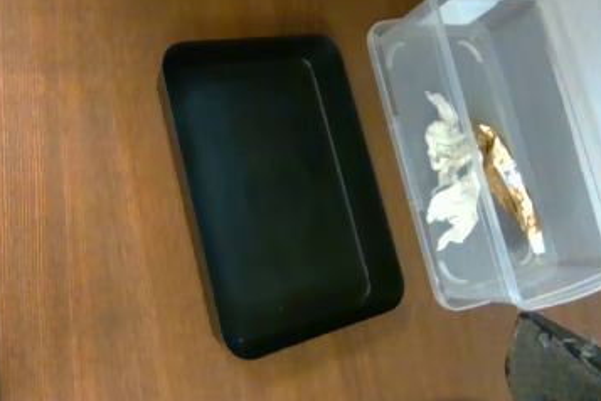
fingertip plane to the black tray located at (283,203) (millimetres)	379
the black tray L/R of the gripper	right
